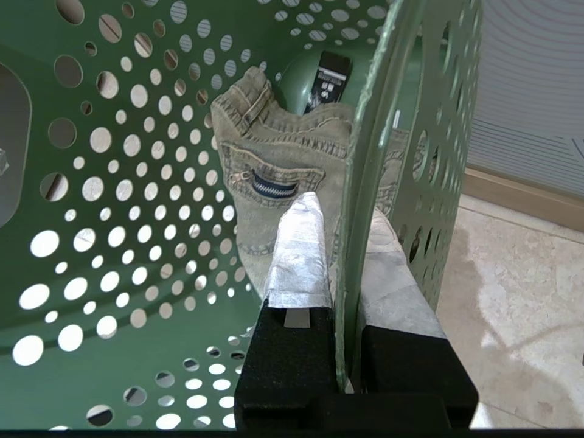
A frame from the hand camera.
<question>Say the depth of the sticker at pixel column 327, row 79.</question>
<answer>Around 16.3 in.</answer>
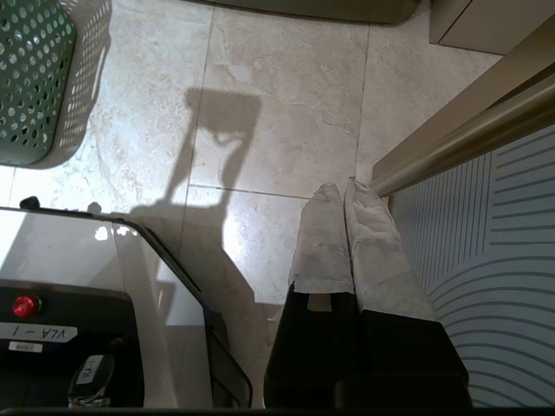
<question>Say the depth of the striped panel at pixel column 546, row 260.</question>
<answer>Around 9.5 in.</answer>
